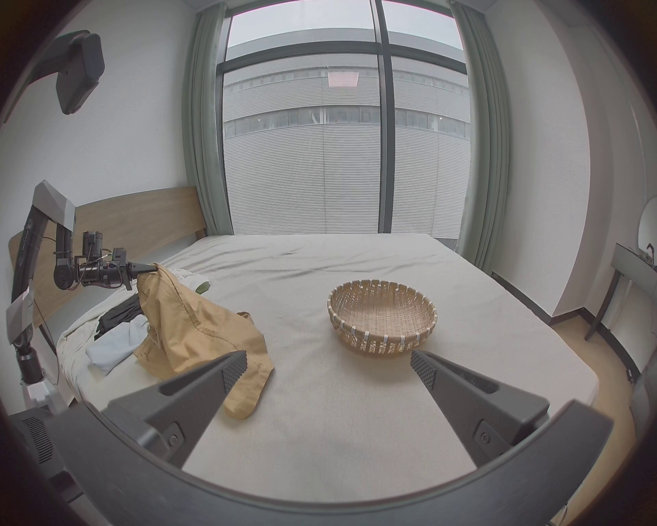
Give me the direct distance from the surface at 188,192 to the surface at 345,193. (Unit: centimeters) Round it. Don't use digits.
one hundred thirty-two centimetres
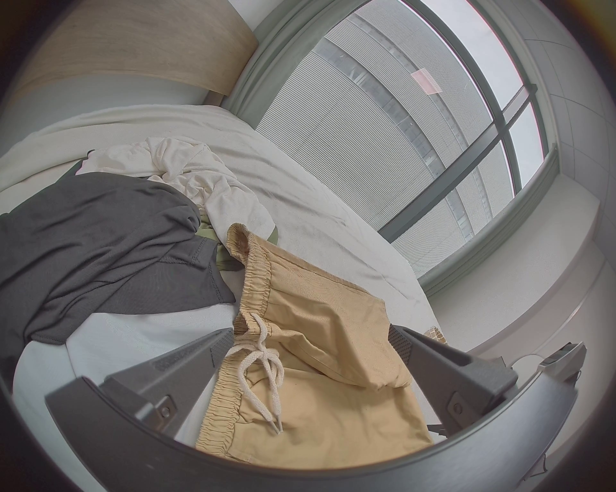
Give me the direct distance from the surface at 428,320 to the surface at 380,100. (Unit: centimeters) Round it. Don't use digits.
one hundred thirty-nine centimetres
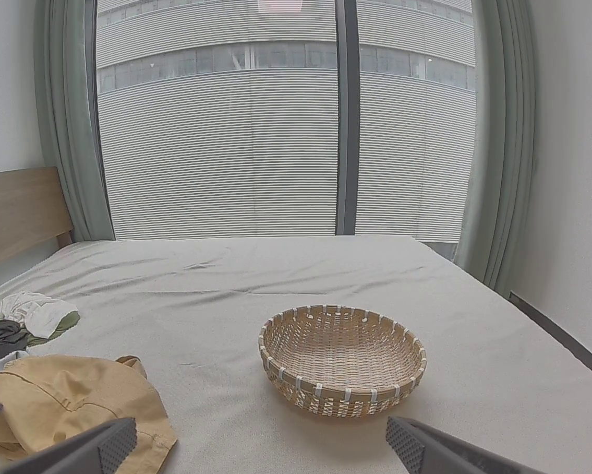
Give me the direct distance from the surface at 421,110 to the surface at 158,101. (Unit: centimeters) Round it. Don't use digits.
one hundred thirty-nine centimetres
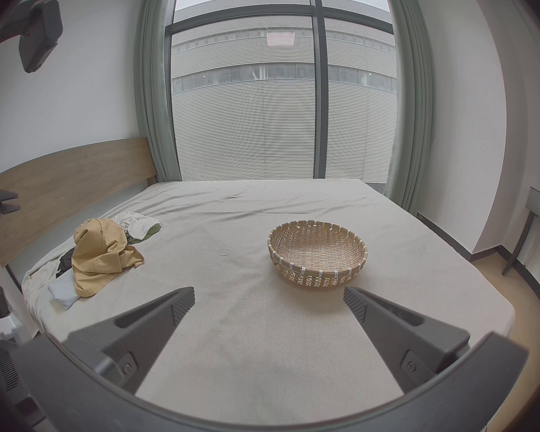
Give me the direct distance from the surface at 164,140 to the surface at 251,120. (Unit: centimeters) Round it. Don't use digits.
eighty-one centimetres
